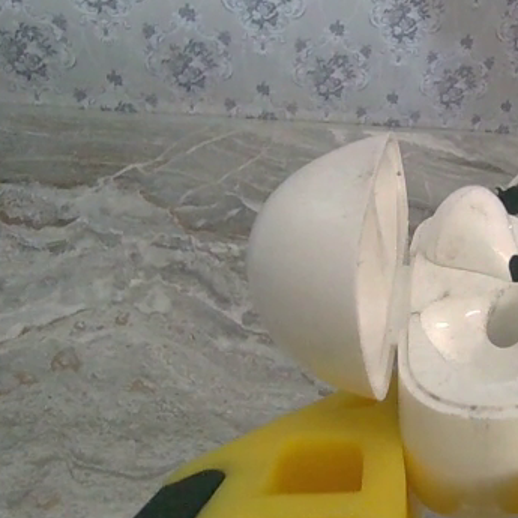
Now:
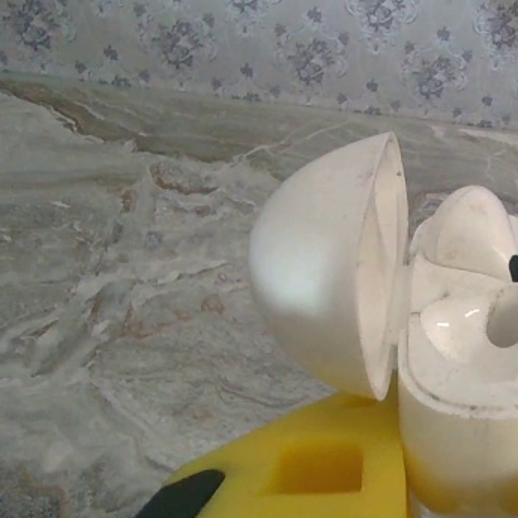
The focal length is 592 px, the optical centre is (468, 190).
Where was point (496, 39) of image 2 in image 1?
[396, 32]
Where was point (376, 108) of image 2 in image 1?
[270, 113]
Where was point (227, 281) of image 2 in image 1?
[86, 330]
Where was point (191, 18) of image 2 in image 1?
[37, 21]
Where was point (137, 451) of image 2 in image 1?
out of view
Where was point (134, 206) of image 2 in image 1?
out of view
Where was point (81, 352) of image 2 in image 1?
out of view
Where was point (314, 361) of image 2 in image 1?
on the gripper
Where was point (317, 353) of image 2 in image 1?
on the gripper
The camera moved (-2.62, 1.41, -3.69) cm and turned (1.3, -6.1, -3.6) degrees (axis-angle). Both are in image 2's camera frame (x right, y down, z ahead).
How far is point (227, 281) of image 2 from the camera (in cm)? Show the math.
Same point in image 1: (86, 330)
Lens distortion: too large to triangulate
Depth by eye ≈ 38.4 cm
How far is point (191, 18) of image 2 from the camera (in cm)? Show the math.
Same point in image 1: (37, 21)
Lens distortion: too large to triangulate
Depth by eye ≈ 51.1 cm
